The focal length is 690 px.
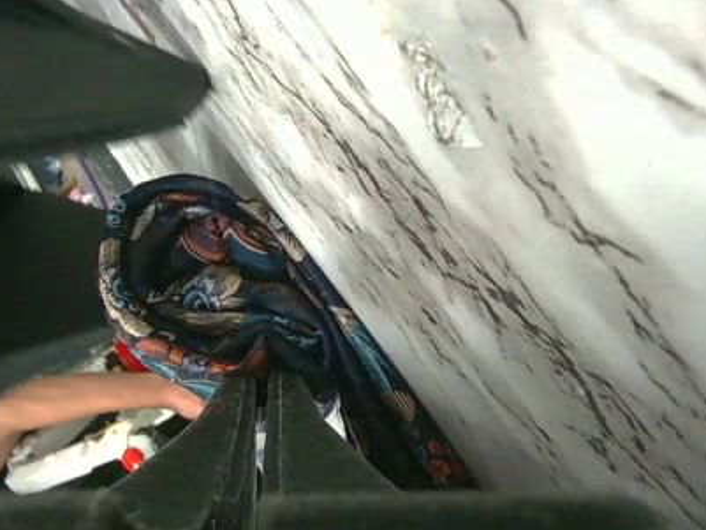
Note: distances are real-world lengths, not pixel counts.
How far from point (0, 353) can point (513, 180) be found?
0.499 feet

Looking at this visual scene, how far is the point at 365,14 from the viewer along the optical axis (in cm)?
6.9

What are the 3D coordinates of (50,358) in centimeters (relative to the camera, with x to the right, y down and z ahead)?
(-7.9, 2.4, 17.4)

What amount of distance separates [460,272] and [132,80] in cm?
7.4

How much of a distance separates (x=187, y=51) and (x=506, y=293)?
8.5cm

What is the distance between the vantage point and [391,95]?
0.073 meters

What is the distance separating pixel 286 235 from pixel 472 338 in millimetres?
56

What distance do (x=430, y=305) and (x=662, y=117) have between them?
0.174ft

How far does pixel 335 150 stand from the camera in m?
0.095

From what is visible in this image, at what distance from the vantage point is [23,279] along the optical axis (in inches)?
7.19

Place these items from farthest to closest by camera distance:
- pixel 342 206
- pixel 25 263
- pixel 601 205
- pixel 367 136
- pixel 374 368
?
pixel 25 263 → pixel 374 368 → pixel 342 206 → pixel 367 136 → pixel 601 205

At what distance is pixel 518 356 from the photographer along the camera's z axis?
0.081 metres

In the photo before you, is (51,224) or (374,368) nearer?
(374,368)

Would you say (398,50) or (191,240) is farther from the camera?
(191,240)

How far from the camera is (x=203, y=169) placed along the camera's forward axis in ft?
0.583

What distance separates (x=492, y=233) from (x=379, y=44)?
0.022 metres

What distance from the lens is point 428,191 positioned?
7.7cm

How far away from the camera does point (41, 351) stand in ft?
0.564

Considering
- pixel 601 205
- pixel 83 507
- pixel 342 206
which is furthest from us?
pixel 342 206

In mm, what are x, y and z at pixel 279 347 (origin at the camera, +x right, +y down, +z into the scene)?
(-14, 16, 130)

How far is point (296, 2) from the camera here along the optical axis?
79 millimetres

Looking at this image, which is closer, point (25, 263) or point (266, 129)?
point (266, 129)

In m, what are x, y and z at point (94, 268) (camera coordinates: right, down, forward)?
(-0.071, 0.001, 0.185)
